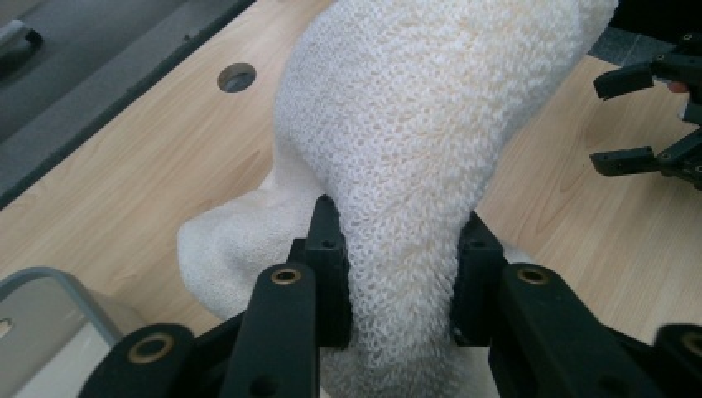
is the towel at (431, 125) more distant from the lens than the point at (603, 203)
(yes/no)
no
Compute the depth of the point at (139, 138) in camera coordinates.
The distance from the camera to the point at (139, 138) is 0.413 meters.
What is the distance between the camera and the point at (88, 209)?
The image puts the point at (88, 209) at a depth of 0.378 meters.
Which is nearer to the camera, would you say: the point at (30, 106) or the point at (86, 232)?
For the point at (30, 106) versus the point at (86, 232), closer to the camera is the point at (86, 232).
